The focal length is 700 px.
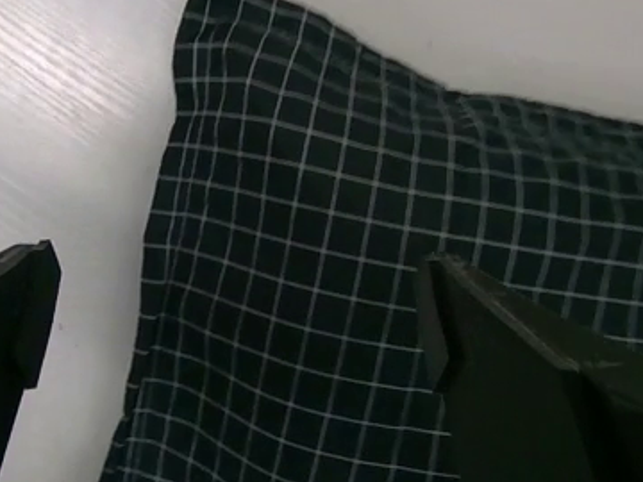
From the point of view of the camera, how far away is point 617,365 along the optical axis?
0.091 m

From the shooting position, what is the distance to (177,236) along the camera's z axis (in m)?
0.335

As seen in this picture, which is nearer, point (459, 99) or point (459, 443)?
point (459, 443)

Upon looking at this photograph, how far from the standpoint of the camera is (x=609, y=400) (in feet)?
0.254

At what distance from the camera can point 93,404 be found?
36.7 centimetres

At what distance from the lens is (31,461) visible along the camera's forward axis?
14.31 inches

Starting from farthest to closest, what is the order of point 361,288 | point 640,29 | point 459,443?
point 640,29 → point 361,288 → point 459,443

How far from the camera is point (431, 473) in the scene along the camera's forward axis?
322 millimetres

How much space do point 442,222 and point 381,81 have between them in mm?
87

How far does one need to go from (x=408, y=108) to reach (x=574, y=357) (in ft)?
0.875

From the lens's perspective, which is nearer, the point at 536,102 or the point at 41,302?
the point at 41,302

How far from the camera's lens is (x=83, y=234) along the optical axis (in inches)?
13.91

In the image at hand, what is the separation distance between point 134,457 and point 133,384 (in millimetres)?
37

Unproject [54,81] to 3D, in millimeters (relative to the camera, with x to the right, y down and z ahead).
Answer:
(-134, -80, 338)

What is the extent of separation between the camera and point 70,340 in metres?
0.359

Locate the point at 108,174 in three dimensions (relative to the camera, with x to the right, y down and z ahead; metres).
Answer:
(-0.110, -0.034, 0.352)

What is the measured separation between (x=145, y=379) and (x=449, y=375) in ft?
0.775

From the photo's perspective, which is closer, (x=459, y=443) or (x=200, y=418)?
(x=459, y=443)

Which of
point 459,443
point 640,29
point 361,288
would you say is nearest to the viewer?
point 459,443

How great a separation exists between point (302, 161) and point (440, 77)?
12.1 centimetres

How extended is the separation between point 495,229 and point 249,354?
0.403 ft

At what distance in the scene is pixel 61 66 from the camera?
13.32 inches

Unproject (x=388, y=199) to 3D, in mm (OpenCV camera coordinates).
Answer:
(29, -19, 311)
